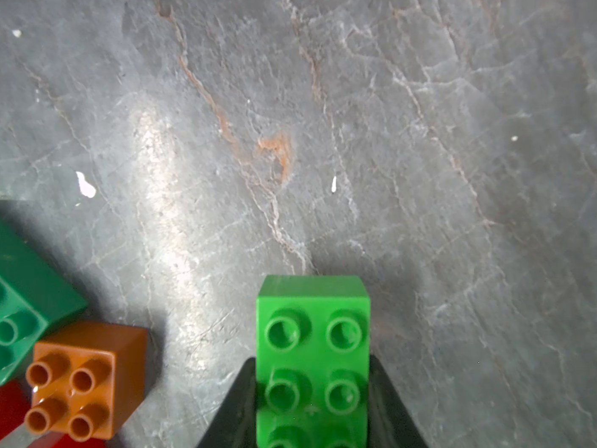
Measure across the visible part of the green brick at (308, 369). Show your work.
True size ≈ 3.1 cm
Opposite edges: (256, 369), (368, 370)
Apparent size = √((368 − 256)² + (370 − 369)²) = 112 px
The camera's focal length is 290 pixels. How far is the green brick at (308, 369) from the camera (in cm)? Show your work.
Depth = focal length × true size / apparent size = 290 × 3.1 / 112 = 8.0 cm
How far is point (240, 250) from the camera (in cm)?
11.9
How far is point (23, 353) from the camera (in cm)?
10.6
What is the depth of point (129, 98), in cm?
11.7
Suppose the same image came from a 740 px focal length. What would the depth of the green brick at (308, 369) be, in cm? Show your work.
Depth = focal length × true size / apparent size = 740 × 3.1 / 112 = 20.5 cm
